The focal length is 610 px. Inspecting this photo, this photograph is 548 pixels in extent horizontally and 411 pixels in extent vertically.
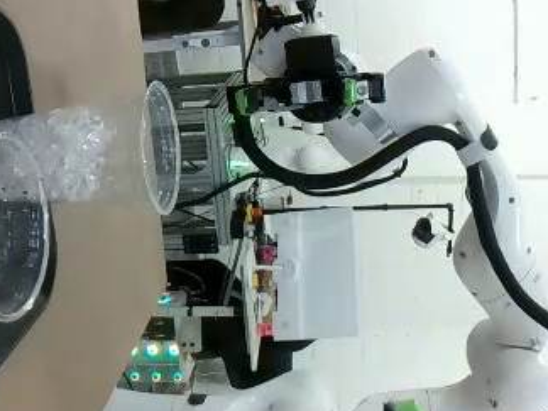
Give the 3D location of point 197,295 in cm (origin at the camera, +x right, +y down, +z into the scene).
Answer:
(-37.4, 43.7, 294.0)

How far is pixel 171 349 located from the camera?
9.478 feet

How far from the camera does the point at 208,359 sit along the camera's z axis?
3.43 m

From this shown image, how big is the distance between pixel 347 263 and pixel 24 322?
7.546 feet

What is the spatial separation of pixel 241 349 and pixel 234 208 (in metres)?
0.69

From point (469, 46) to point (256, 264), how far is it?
2.12 meters

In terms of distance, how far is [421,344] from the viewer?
3846 millimetres

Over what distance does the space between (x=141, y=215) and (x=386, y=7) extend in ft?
10.76

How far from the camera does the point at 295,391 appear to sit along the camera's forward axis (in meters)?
0.90

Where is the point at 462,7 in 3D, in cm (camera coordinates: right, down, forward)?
(121.3, -127.5, 366.0)

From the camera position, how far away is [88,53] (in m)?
0.66

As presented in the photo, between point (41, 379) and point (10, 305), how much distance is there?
0.28m

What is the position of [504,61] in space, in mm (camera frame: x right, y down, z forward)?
(1510, -957, 3739)

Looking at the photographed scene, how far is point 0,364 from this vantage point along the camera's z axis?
454 millimetres

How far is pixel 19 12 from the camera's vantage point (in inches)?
19.17

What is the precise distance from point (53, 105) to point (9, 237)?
0.29m

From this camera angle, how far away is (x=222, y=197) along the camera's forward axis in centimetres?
253.7

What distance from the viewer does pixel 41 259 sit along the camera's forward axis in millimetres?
313
